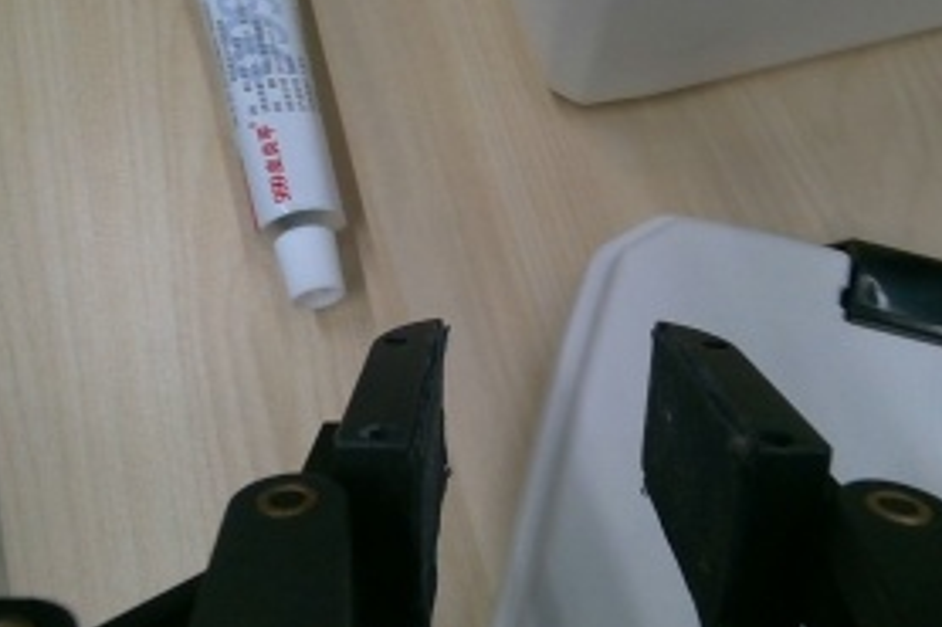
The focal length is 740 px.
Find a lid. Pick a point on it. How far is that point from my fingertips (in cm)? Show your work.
Where the fingertips would meet: at (531, 368), depth ≈ 11.2 cm
Lid: at (306, 249), depth ≈ 17.4 cm
Forward = object depth - fingertip depth = 17.4 - 11.2 = 6.2 cm
Right of the fingertips ≈ -4.8 cm
Down from the fingertips ≈ -2.4 cm
Distance = sqrt(forward^2 + right^2 + down^2) = sqrt(6.2^2 + (-4.8)^2 + (-2.4)^2) = 8.2 cm
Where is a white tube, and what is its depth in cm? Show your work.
Pixel: (249, 18)
Edge pixels: (230, 118), (312, 95)
Apparent span = sqrt((312 - 230)^2 + (118 - 95)^2) = 85 px
True span ≈ 2.1 cm
Distance = focal length * true span / apparent span = 740 * 2.1 / 85 = 18.3 cm
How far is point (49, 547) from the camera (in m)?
0.17
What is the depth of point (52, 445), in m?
0.18
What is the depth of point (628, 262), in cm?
16.4
